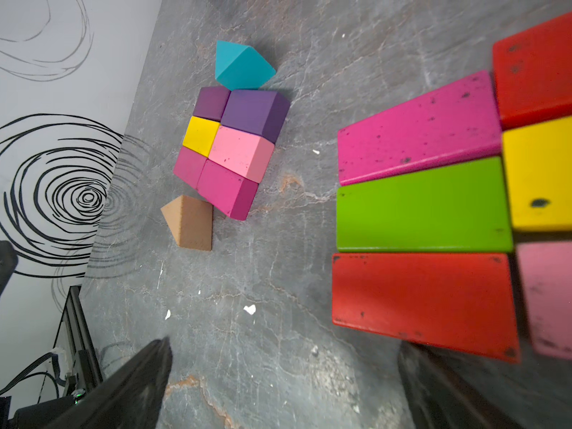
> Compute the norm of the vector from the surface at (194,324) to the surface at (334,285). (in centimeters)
14.2 centimeters.
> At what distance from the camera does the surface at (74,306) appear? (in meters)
0.468 meters.
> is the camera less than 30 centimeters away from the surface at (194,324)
Yes.
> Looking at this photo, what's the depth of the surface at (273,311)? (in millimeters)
147 millimeters.
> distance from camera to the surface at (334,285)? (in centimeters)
10.8 centimeters.
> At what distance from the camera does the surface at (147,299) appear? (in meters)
0.266 meters.
